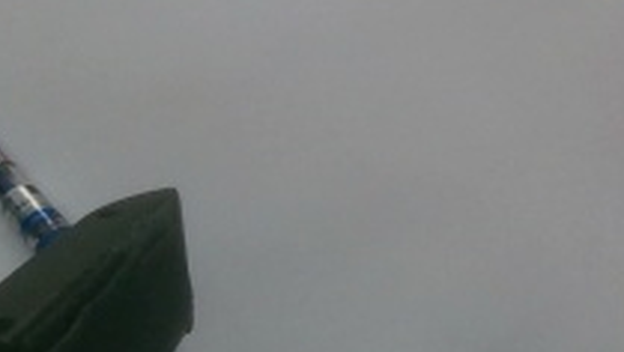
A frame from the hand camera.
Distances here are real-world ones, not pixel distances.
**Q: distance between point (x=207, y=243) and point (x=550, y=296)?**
roughly 102mm

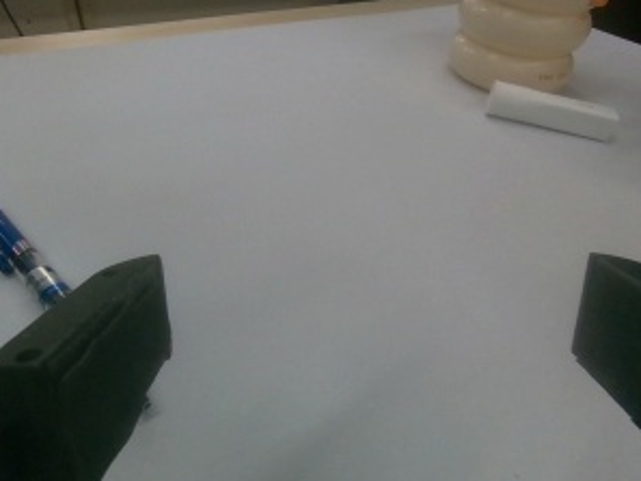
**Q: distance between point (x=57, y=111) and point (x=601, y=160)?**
roughly 358mm

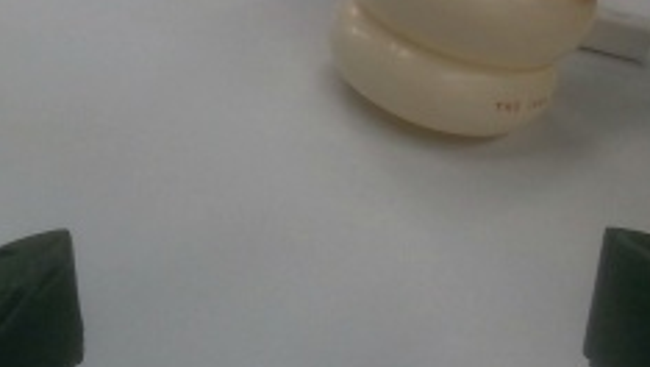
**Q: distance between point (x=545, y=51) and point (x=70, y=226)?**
roughly 191mm

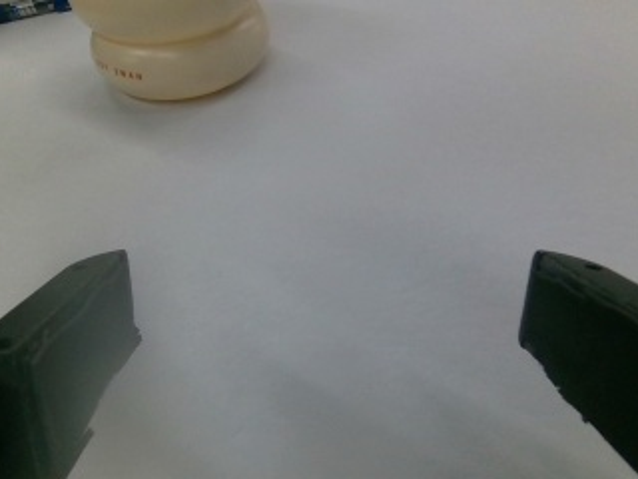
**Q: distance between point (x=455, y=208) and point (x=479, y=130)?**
roughly 56mm

